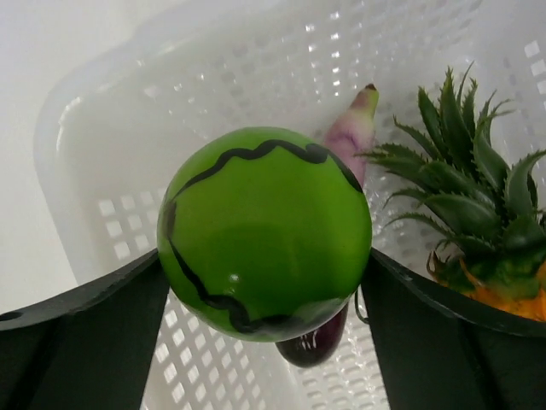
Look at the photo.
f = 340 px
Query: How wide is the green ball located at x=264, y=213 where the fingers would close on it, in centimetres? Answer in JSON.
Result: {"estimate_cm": 7.4}
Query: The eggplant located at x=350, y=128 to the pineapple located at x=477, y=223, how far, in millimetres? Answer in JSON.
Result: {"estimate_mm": 83}
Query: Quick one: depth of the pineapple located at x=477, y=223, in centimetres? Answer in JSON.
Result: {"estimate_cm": 15.9}
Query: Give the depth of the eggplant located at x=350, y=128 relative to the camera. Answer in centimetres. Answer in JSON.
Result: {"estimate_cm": 19.2}
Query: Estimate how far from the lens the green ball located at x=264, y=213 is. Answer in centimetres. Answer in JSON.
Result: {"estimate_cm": 10.3}
